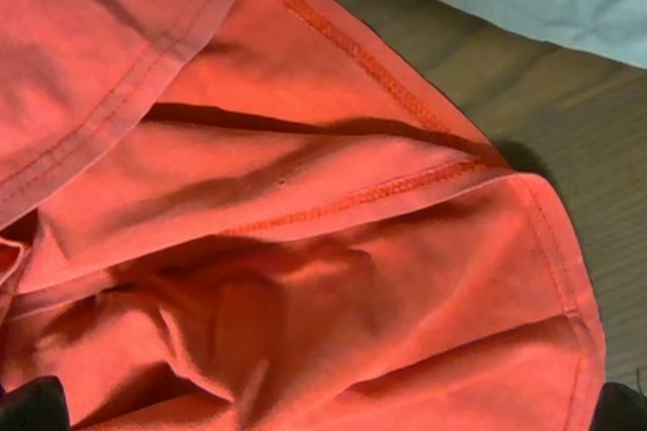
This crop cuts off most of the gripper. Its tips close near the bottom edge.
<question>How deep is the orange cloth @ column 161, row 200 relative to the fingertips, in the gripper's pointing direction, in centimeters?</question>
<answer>About 11.8cm.</answer>
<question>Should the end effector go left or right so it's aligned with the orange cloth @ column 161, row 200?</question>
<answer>Left.</answer>
